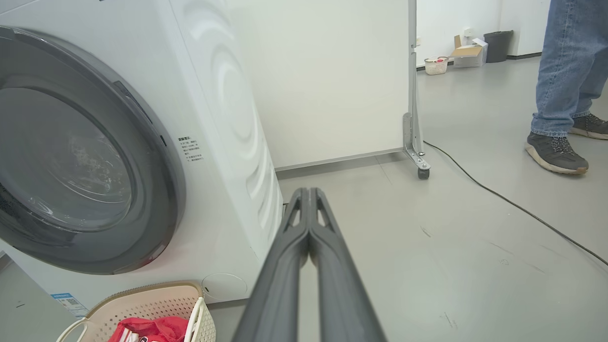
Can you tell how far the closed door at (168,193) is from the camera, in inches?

16.2 inches.

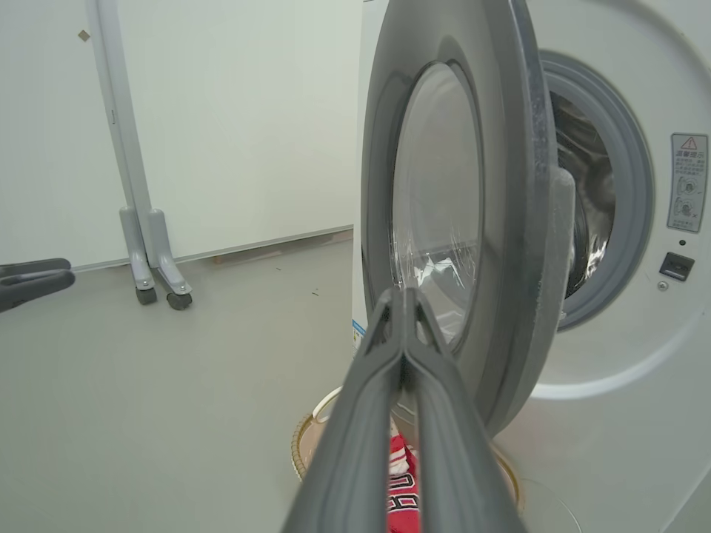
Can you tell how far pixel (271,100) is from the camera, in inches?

44.7 inches.

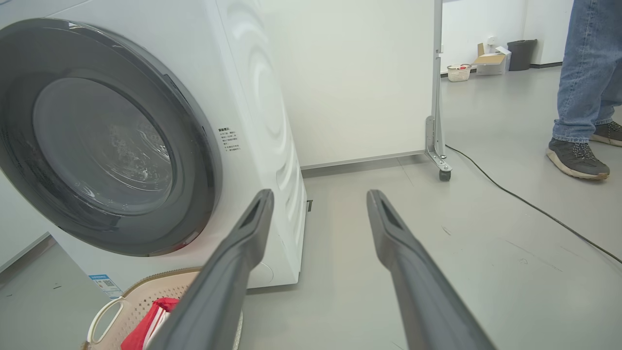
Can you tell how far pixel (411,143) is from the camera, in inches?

43.7 inches.

